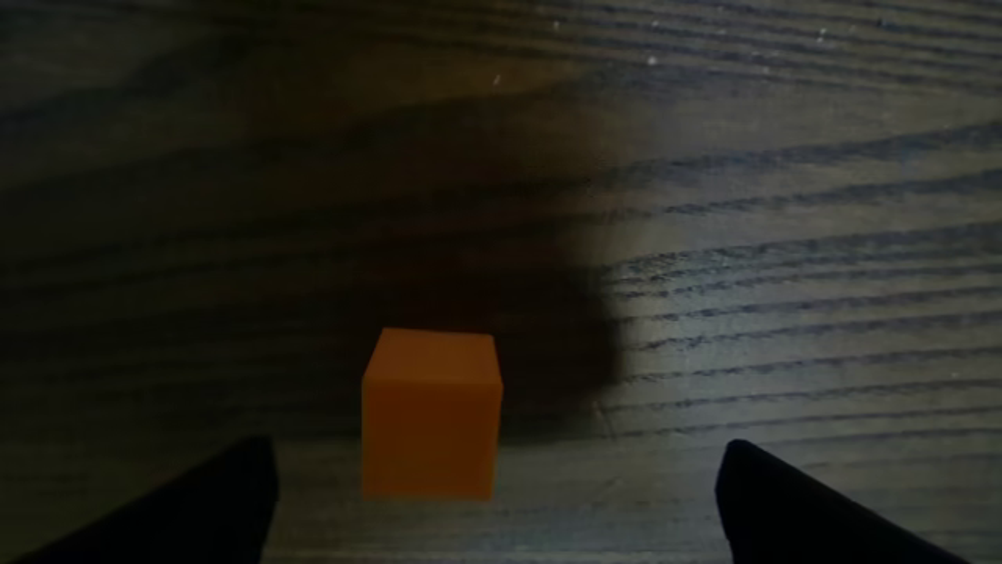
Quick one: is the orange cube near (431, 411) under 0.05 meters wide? Yes.
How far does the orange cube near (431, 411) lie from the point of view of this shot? Roughly 94 millimeters.
